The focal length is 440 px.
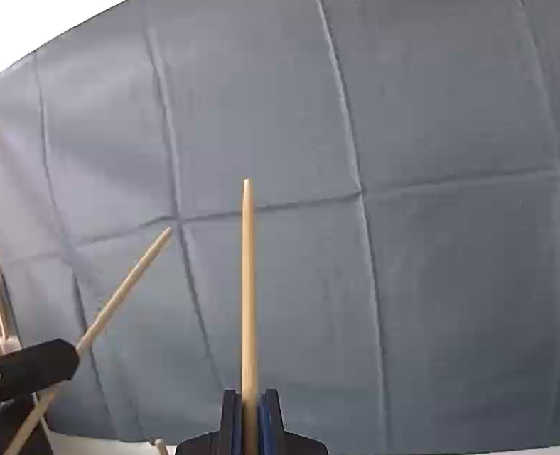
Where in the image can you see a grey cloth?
[384, 179]

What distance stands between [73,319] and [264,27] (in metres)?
0.467

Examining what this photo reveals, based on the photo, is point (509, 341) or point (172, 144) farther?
point (172, 144)

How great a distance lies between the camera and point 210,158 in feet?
1.564

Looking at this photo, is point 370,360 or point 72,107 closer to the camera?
point 370,360

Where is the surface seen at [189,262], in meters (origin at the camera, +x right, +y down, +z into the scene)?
(-0.105, 0.040, 0.500)

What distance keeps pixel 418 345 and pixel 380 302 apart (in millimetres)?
61

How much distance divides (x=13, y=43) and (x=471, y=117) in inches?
25.38

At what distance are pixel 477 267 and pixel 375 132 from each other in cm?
16.5

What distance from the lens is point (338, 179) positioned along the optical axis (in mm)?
437

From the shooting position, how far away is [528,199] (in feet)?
1.246

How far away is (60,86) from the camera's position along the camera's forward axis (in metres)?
0.532

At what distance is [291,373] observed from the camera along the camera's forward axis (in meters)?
0.476

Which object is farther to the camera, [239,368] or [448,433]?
[239,368]

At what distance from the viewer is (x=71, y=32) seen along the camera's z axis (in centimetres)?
51.7

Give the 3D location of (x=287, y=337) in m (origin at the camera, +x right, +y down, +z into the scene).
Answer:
(0.009, 0.121, 0.472)

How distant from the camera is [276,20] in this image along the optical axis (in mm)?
436

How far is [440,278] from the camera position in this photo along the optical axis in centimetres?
41.5
